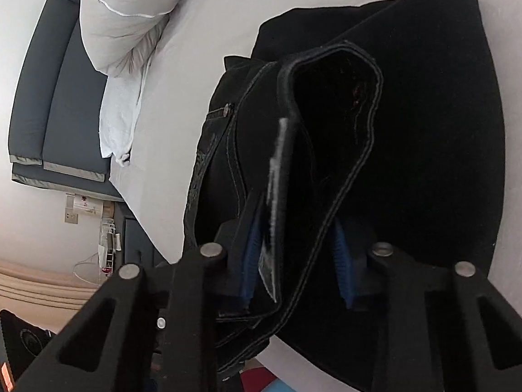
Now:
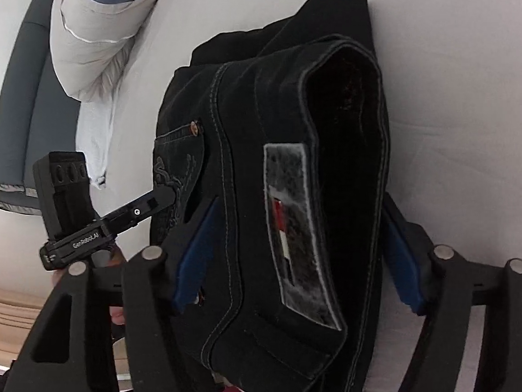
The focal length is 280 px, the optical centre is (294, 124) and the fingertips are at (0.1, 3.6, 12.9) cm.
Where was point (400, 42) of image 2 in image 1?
[512, 34]
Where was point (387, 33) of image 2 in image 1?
[498, 28]
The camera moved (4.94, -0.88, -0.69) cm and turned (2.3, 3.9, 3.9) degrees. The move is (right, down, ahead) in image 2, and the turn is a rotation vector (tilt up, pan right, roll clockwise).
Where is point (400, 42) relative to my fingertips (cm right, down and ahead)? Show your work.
Match in image 1: (512, 34)
Lens distortion: too large to triangulate
Depth ≈ 11.7 cm
Right of the camera ≈ 4.8 cm
Down from the camera ≈ -3.7 cm
Offset = (right, down, depth) - fingertips = (4.8, -3.7, 11.7) - (0.1, 3.6, 12.9) = (4.7, -7.3, -1.2) cm
Is that point where the fingertips would close? no
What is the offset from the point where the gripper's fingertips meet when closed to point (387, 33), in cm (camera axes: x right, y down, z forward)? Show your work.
Match in image 1: (498, 28)
Lens distortion: too large to triangulate
Depth ≈ 12.3 cm
Right of the camera ≈ 4.4 cm
Down from the camera ≈ -4.3 cm
Offset = (right, down, depth) - fingertips = (4.4, -4.3, 12.3) - (0.1, 3.6, 12.9) = (4.3, -7.9, -0.6) cm
Is that point where the fingertips would close? no
